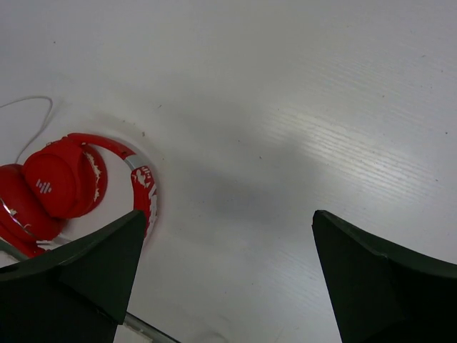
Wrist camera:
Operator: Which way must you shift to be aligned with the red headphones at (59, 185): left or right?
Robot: left
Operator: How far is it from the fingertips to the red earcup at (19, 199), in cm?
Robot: about 24.4 cm
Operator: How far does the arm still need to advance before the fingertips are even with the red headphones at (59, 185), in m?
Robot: about 0.098 m
